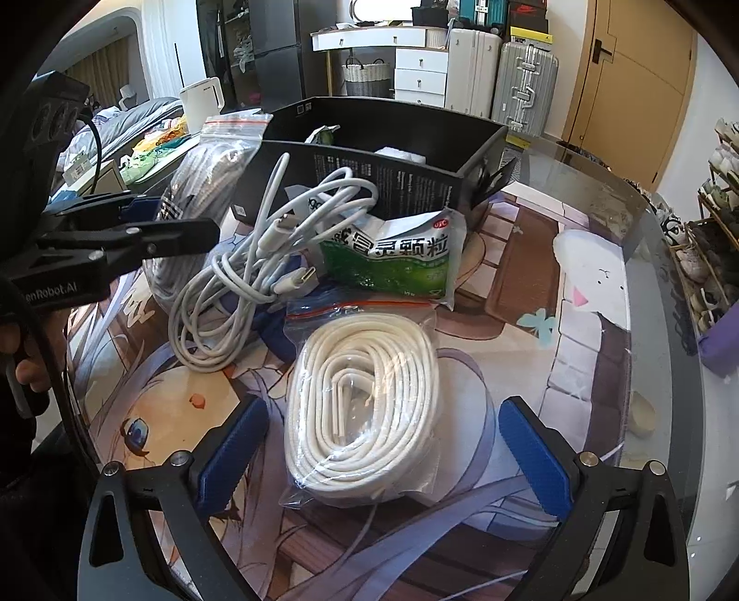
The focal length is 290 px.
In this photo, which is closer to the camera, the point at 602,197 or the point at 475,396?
the point at 475,396

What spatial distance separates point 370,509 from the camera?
93 millimetres

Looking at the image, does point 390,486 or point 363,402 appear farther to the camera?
point 363,402

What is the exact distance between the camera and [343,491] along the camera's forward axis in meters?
0.078

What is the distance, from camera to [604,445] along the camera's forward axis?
0.334 ft

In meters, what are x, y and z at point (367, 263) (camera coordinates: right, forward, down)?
(-0.007, 0.124, -0.025)

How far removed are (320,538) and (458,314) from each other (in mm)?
125

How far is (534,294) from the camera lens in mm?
156

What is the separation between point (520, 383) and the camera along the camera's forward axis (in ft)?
0.406

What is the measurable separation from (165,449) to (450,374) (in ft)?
0.482

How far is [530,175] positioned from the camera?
27.0 cm

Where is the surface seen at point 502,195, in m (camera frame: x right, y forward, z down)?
(0.107, 0.222, -0.112)

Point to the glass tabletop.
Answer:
[646,259]

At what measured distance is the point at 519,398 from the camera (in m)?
0.102

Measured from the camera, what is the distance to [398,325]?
5.03 inches

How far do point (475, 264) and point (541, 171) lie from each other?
0.811 ft

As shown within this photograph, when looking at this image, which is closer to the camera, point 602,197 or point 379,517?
point 379,517

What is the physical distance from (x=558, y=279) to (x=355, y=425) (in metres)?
0.159
